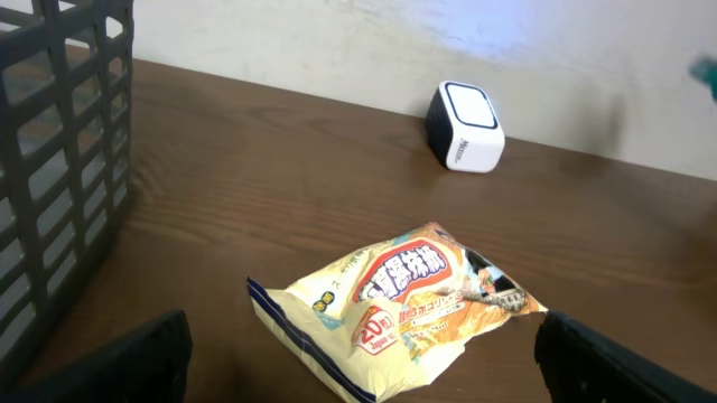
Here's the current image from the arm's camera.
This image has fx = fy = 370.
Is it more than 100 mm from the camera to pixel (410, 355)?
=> yes
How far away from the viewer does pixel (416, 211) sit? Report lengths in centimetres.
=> 41.9 cm
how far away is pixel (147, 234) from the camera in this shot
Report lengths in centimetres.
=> 29.3 cm
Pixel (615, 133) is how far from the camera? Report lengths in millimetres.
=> 700 mm
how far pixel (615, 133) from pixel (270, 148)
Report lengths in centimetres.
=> 66.2 cm
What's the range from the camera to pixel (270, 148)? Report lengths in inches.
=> 17.2 in
